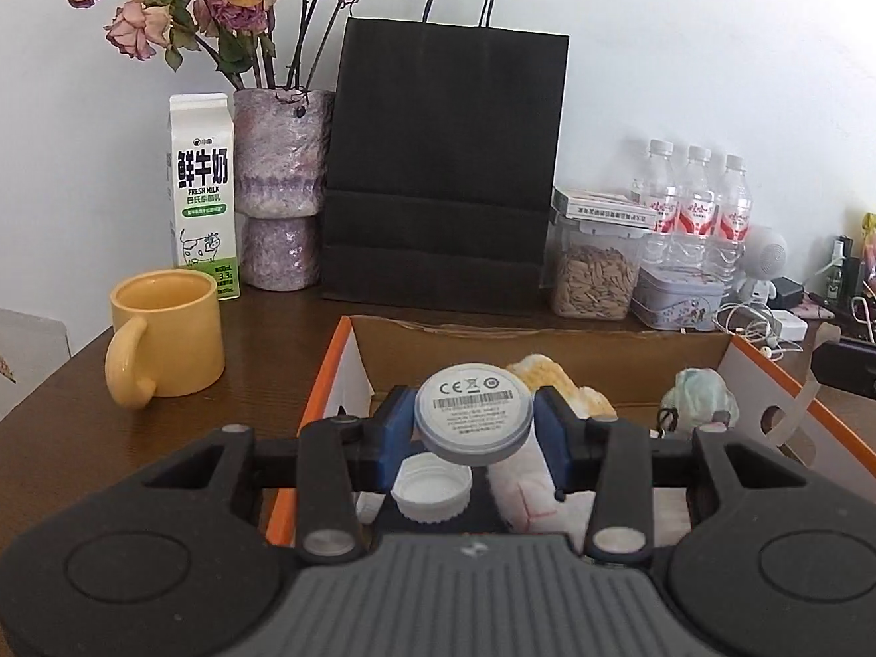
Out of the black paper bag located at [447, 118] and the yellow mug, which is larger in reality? the black paper bag
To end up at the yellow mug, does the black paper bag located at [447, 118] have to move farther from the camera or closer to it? closer
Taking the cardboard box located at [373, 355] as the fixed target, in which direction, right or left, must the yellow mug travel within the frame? right
